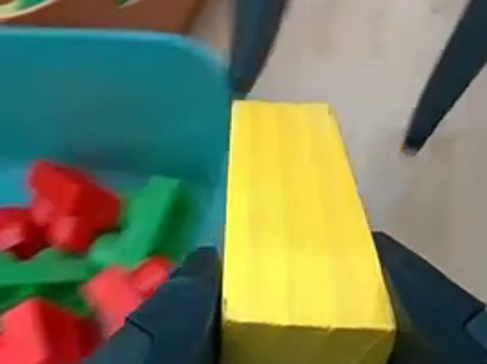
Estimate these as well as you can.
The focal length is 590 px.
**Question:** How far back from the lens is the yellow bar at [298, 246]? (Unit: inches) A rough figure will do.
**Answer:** 3 in

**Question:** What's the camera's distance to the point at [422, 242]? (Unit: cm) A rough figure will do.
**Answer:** 31 cm

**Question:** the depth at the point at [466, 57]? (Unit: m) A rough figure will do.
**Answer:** 0.13 m

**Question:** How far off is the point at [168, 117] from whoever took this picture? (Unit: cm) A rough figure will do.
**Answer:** 30 cm

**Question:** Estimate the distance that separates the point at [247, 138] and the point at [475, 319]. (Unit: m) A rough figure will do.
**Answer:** 0.06 m

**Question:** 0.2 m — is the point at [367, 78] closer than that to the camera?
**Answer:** no

